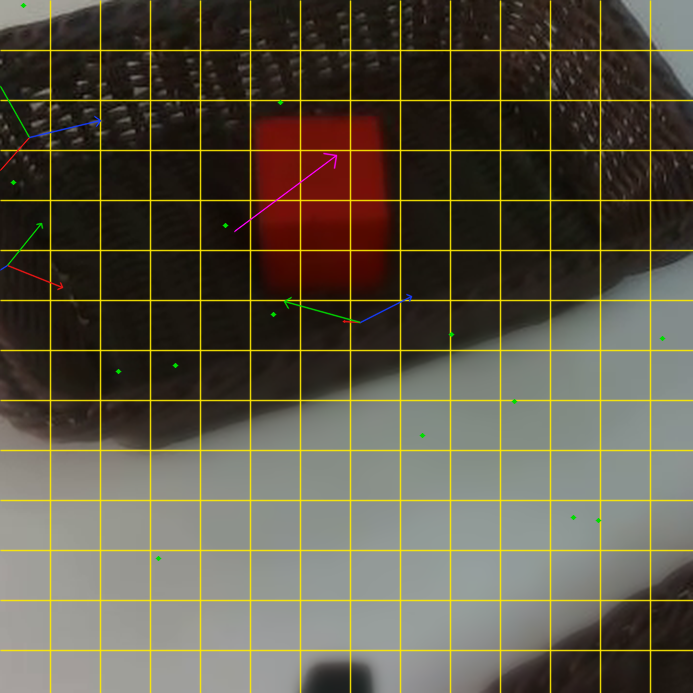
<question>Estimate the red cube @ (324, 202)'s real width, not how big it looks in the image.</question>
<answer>5.0 centimeters.</answer>
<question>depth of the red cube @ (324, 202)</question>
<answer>44.8 centimeters.</answer>
